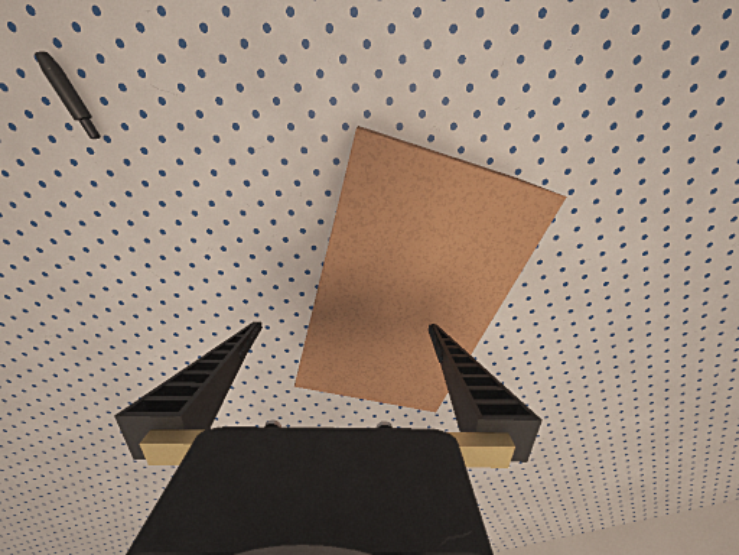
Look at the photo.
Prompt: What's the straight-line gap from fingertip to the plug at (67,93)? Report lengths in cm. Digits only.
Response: 20.2

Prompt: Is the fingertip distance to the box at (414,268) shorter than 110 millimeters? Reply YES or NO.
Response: YES

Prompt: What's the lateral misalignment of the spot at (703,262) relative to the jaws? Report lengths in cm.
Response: right by 27.8

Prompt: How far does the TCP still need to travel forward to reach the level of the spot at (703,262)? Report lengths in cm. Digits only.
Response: 7.4

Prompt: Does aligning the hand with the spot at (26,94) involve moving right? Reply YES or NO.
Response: NO

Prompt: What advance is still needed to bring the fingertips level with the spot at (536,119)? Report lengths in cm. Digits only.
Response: 6.3

